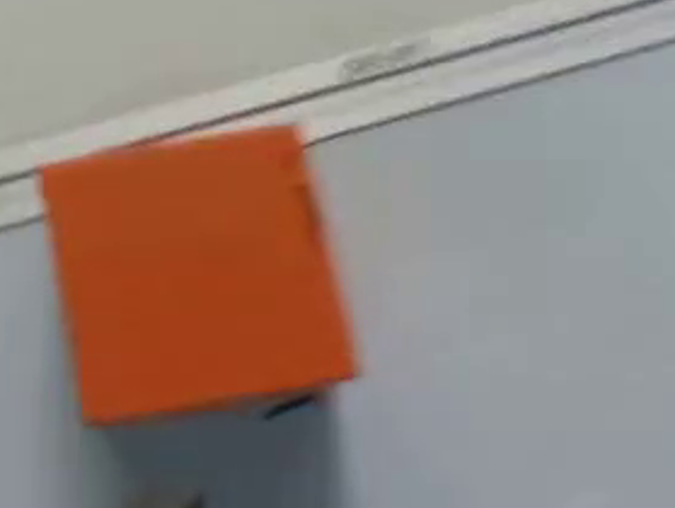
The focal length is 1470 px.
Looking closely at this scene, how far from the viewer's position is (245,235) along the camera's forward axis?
0.901 feet

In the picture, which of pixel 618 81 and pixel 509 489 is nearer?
pixel 509 489

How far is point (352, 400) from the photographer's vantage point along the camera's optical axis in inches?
12.68

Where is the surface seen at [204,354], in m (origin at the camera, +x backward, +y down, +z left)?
(-0.267, 0.018, 0.024)

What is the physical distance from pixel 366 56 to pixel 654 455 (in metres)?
0.110

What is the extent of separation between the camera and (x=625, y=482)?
0.325 metres

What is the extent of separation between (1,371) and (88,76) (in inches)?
2.80

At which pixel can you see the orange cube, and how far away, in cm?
(197,267), 27.2 cm

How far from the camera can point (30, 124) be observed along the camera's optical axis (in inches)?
13.02

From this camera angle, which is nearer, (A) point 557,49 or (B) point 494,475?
(B) point 494,475

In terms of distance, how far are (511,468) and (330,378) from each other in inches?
2.72

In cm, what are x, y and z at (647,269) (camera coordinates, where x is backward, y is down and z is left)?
(-33.6, 0.3, -6.9)

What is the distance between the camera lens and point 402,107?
33.9 cm

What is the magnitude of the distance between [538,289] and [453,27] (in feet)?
0.214

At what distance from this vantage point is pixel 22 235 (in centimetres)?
32.2

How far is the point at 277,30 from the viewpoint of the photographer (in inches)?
13.53

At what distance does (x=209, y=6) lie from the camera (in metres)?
0.343
